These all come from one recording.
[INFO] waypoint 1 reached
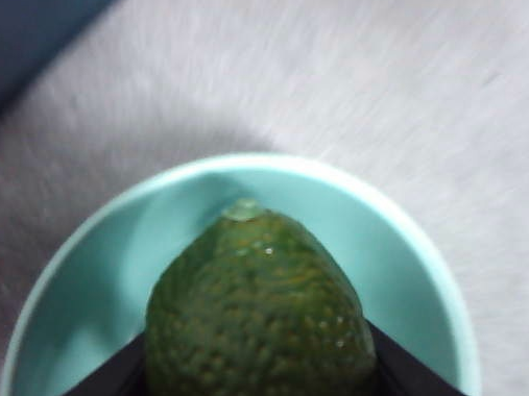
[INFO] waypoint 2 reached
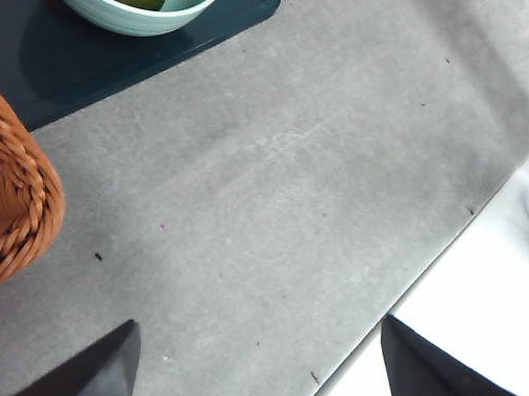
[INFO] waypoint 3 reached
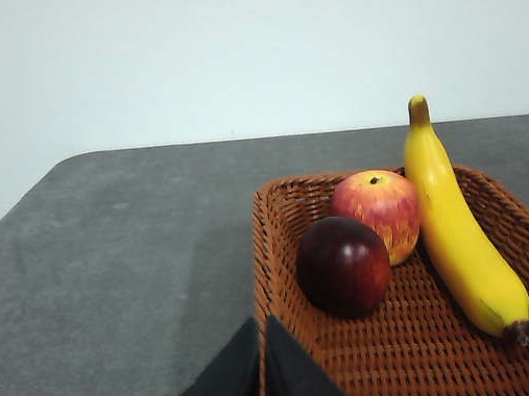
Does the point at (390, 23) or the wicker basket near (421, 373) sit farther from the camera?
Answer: the point at (390, 23)
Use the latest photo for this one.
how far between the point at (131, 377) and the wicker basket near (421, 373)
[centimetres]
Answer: 18.1 centimetres
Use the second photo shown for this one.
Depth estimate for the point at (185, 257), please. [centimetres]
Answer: 30.2 centimetres
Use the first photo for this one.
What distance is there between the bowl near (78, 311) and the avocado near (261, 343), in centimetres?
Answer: 6.5 centimetres
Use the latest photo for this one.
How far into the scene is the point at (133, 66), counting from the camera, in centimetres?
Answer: 68.0 centimetres
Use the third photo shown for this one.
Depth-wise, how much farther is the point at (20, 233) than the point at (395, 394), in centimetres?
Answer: 23.5 centimetres
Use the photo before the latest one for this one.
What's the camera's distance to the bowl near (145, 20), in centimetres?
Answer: 29.0 centimetres
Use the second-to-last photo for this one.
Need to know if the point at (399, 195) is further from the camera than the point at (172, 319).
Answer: yes
